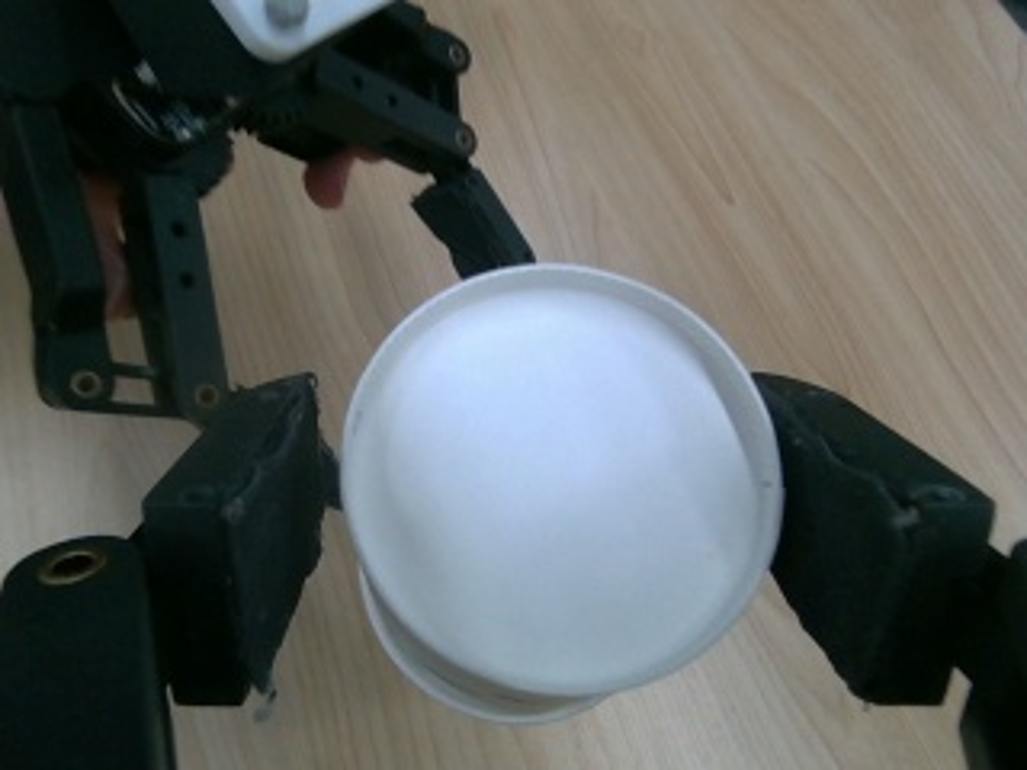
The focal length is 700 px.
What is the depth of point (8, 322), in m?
0.285
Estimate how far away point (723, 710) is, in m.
0.242
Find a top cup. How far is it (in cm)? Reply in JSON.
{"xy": [563, 473], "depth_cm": 8.5}
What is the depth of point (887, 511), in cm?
6.8
